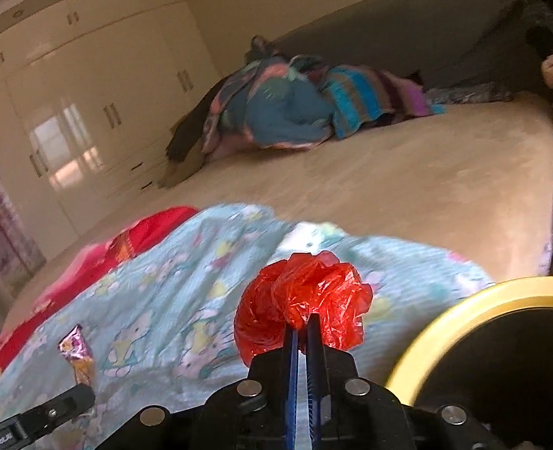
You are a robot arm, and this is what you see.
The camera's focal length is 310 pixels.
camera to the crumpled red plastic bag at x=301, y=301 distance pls ~12.0 centimeters
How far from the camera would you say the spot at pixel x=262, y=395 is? ~7.3 centimeters
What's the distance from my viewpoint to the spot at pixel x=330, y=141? ~107.0 centimeters
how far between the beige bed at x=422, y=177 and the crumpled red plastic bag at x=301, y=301 ~52.7 centimeters
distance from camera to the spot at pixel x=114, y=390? ~31.8 centimeters
